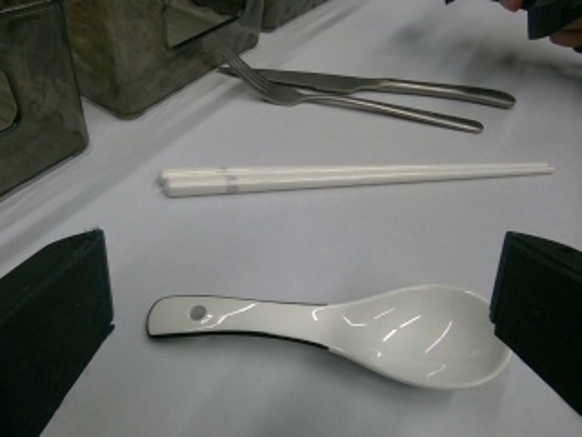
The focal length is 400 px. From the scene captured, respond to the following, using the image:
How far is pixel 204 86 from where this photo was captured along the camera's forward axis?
0.27m

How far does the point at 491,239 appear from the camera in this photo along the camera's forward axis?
0.705 ft

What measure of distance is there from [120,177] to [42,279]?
5.74 inches

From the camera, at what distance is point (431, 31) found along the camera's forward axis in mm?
399

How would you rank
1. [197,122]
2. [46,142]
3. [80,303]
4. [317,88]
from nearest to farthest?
1. [80,303]
2. [46,142]
3. [197,122]
4. [317,88]

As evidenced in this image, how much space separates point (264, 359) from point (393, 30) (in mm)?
353

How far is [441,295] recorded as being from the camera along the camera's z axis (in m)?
0.16

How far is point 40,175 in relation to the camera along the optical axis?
18.9cm

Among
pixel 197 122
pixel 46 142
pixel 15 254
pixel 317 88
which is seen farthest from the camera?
pixel 317 88

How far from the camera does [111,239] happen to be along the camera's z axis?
0.17 m

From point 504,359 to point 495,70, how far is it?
30.7 cm

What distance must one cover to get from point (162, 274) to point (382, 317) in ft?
0.30

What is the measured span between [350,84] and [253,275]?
18.2 centimetres

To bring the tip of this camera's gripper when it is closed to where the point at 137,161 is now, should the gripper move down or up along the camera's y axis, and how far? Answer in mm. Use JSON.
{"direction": "up", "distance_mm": 37}

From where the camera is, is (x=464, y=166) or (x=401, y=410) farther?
(x=464, y=166)

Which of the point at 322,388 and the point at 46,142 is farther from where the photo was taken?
the point at 46,142

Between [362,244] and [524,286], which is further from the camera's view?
[362,244]

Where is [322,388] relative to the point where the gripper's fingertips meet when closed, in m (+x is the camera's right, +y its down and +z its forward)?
(0.009, 0.056, 0.032)

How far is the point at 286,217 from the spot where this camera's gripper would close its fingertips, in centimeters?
8.7

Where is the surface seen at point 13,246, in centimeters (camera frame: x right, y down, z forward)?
(-11.9, 1.2, 16.0)

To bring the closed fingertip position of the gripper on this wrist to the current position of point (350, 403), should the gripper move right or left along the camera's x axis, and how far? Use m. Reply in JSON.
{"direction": "right", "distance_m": 0.018}

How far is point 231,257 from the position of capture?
0.580 feet

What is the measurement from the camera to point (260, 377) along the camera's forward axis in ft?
0.47

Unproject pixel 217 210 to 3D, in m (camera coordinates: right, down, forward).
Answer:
(-0.037, -0.004, 0.195)

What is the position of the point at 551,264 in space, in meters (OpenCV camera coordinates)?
(0.047, 0.008, 0.074)

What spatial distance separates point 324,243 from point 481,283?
3.00 inches

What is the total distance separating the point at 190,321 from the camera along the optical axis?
148 mm
